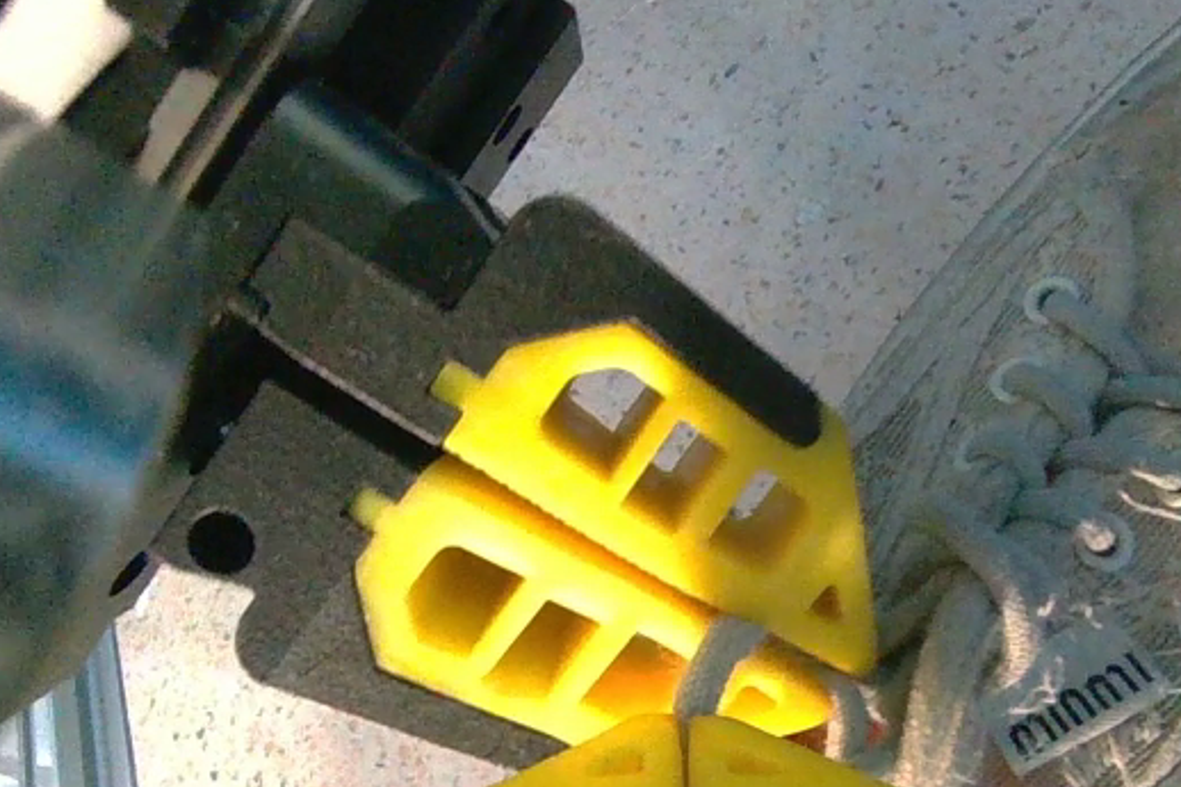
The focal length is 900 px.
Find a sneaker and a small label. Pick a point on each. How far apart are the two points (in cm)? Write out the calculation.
Sneaker: at (1125, 429), depth: about 13.1 cm
Small label: at (1090, 676), depth: about 12.3 cm
Gap in the image plane: about 3.5 cm
Depth gap = 13.1 - 12.3 = 0.8 cm
Distance = sqrt(gap in the image plane^2 + depth gap^2) = sqrt(3.5^2 + 0.8^2) = 3.6 cm
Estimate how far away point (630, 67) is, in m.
0.297
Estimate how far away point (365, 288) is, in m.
0.076
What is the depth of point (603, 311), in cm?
8.2
